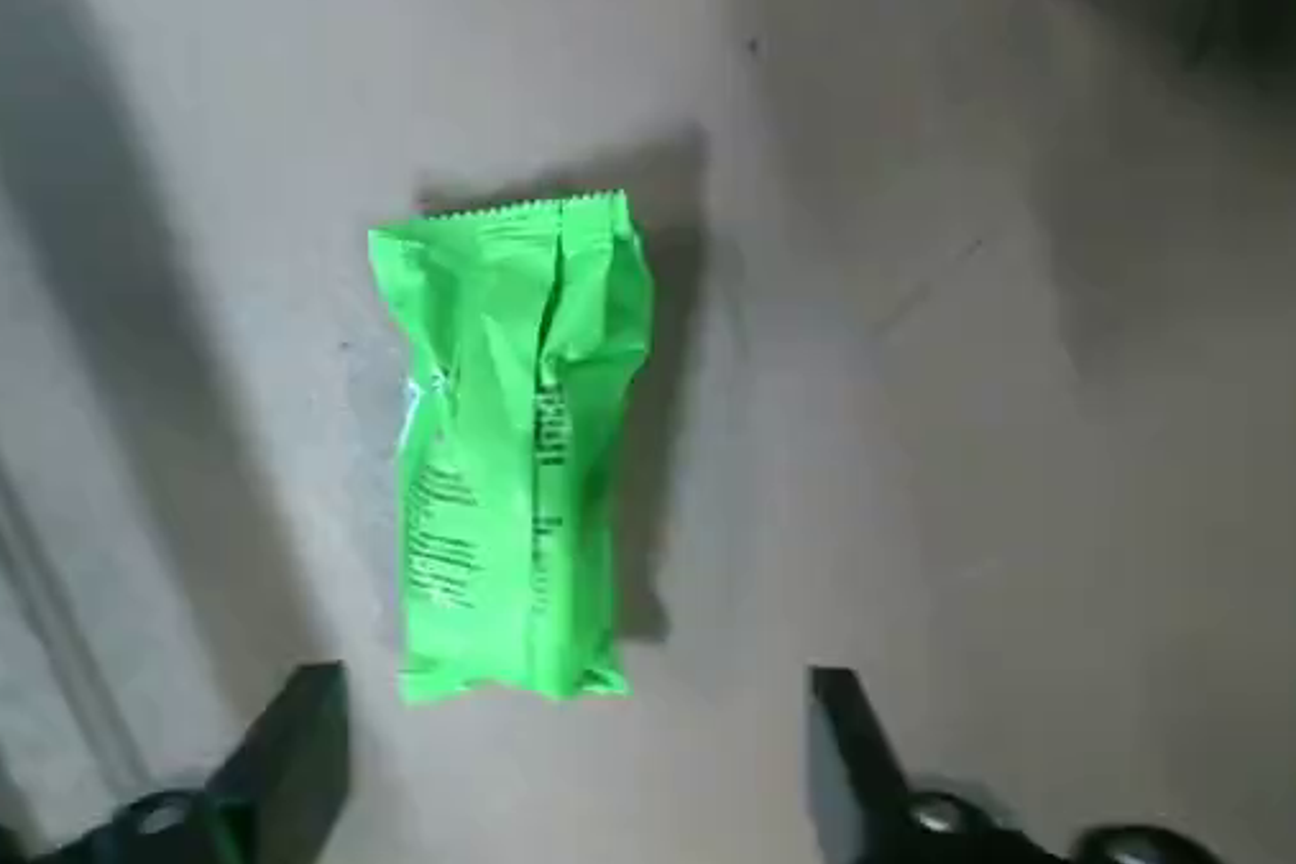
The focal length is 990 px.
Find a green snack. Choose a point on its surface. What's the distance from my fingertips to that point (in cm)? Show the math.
Where the fingertips would meet: at (583, 693), depth ≈ 15.6 cm
Green snack: at (512, 443), depth ≈ 19.8 cm
Ahead = object depth − fingertip depth = 19.8 − 15.6 = 4.2 cm
Right of the fingertips ≈ -1.6 cm
Down from the fingertips ≈ -3.5 cm
Total distance = √(ahead² + right² + down²) = √(4.2² + (-1.6)² + (-3.5)²) = 5.7 cm
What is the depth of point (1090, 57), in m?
0.19
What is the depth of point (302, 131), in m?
0.22
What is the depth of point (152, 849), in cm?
9.6
